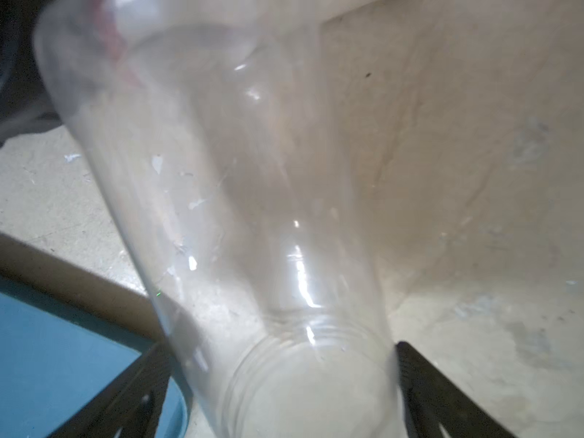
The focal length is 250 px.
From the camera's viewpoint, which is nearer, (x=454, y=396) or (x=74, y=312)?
(x=454, y=396)

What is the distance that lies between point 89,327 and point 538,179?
0.665ft

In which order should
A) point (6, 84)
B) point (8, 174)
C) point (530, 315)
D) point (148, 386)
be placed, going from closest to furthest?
point (6, 84) < point (148, 386) < point (8, 174) < point (530, 315)

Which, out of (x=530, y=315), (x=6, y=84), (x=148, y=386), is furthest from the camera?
(x=530, y=315)

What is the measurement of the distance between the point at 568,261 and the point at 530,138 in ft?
0.186

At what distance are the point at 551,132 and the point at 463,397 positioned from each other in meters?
0.101

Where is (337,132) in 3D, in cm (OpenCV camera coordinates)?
(1.8, -3.3, 10.1)

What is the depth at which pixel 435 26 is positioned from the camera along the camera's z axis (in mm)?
93

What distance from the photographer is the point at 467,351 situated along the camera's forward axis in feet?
0.421

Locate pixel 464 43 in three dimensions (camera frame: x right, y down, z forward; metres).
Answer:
(0.064, -0.061, 0.095)

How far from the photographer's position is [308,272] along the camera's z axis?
4.47 inches

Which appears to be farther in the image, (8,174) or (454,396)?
(8,174)

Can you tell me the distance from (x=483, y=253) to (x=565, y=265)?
0.122 feet

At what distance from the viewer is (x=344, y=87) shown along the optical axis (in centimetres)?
9.7

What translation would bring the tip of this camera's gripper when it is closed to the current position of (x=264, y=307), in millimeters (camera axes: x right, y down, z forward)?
(-8, -12, 20)

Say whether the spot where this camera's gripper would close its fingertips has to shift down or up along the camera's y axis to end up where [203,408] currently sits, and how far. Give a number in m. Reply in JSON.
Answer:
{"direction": "down", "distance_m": 0.047}

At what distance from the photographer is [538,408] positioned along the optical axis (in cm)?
13.8

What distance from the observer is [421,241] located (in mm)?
114

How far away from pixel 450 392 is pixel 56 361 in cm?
17.7

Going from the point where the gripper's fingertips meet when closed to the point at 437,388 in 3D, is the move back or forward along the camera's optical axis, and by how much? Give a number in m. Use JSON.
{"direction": "back", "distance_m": 0.022}

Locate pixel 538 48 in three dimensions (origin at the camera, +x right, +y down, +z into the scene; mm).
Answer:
(90, -59, 96)

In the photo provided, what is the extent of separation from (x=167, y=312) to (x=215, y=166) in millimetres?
71

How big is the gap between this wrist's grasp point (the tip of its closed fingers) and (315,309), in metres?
0.029

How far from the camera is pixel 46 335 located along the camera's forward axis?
0.387ft

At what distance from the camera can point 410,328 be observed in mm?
124

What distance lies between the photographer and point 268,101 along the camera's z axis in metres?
0.097

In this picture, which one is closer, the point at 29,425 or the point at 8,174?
the point at 8,174
